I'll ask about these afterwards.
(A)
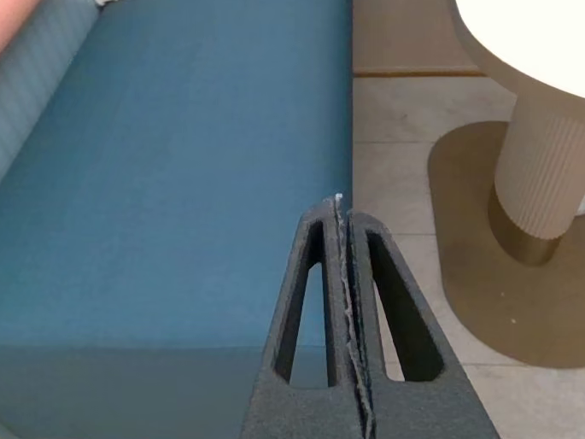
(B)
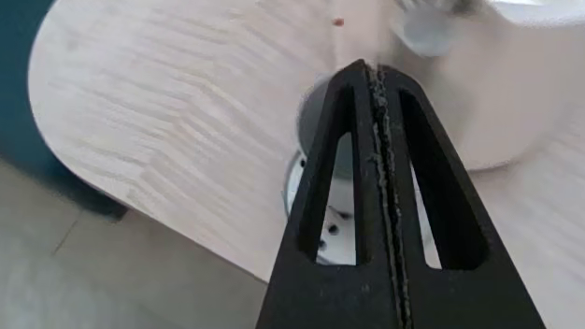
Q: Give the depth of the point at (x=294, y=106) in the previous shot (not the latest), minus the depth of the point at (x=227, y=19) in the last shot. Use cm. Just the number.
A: 25.6
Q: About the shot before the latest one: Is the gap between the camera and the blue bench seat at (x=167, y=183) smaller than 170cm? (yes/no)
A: Yes.
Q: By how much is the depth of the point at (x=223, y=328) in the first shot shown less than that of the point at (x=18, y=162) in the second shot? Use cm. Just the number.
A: 29.4
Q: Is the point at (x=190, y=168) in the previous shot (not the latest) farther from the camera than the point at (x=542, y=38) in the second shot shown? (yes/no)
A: Yes.
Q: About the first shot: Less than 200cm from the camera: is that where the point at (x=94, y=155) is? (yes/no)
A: Yes.
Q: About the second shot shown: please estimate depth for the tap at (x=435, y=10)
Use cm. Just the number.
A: 27.9
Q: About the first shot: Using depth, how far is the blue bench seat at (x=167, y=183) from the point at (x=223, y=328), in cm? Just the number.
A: 23.9
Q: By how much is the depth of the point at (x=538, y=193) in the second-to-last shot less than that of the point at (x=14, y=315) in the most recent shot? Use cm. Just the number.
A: 26.2
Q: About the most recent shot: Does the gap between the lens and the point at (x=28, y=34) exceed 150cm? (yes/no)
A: No.
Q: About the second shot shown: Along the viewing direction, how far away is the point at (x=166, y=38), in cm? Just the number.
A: 57.9
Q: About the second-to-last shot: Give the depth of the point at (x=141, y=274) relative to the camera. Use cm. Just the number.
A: 63.4
